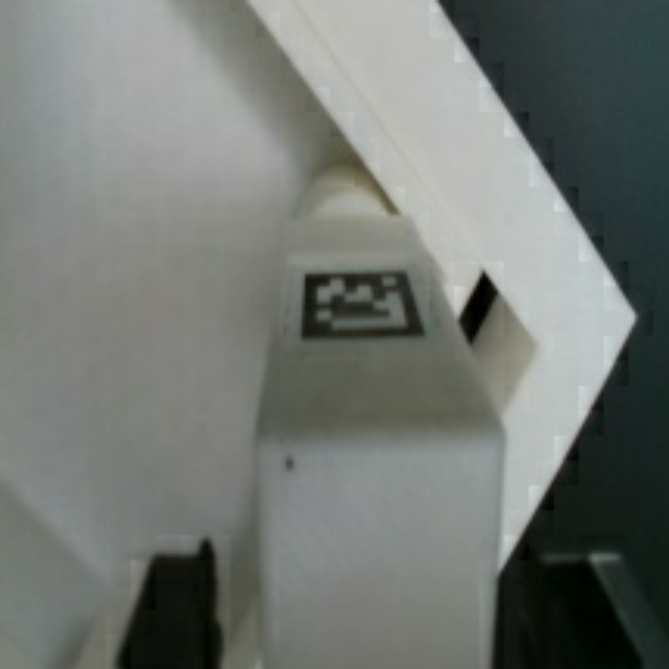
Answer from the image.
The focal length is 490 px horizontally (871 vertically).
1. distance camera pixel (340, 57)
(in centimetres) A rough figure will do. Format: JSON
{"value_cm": 12}
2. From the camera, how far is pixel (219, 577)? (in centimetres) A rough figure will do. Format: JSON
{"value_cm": 18}
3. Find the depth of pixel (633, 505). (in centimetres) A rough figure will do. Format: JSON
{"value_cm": 18}
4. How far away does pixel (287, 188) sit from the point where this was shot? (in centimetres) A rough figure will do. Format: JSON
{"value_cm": 15}
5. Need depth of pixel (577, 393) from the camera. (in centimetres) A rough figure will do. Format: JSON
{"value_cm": 14}
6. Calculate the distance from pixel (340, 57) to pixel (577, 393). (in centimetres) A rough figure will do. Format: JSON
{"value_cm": 8}
